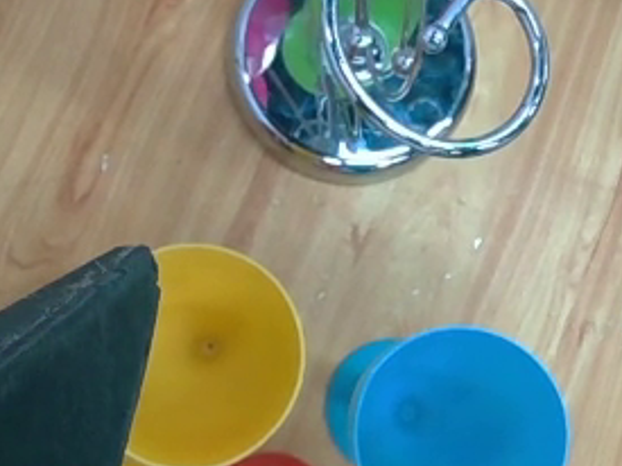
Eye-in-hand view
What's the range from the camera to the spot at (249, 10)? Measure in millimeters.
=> 507 millimeters.
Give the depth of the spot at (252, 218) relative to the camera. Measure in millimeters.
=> 511 millimeters.
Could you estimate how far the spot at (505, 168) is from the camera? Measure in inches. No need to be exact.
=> 21 inches.
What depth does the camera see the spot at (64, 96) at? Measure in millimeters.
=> 510 millimeters.
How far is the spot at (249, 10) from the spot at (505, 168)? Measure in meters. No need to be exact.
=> 0.18 meters.
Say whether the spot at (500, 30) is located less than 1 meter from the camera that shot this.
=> Yes.
